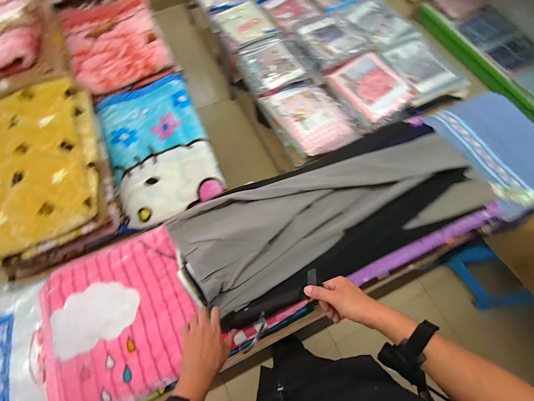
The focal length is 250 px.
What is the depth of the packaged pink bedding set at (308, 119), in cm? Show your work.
Opposite edges: (290, 87), (329, 151)
Real size ~ 35.6 cm
Size in the image = sqrt((329 - 290)**2 + (151 - 87)**2) = 75 px
Depth = focal length * real size / size in the image = 250 * 35.6 / 75 = 118.7 cm
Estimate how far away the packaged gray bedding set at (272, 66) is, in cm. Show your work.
Opposite edges: (243, 76), (300, 52)
Real size ~ 31.6 cm
Size in the image = sqrt((300 - 243)**2 + (76 - 52)**2) = 62 px
Depth = focal length * real size / size in the image = 250 * 31.6 / 62 = 127.4 cm
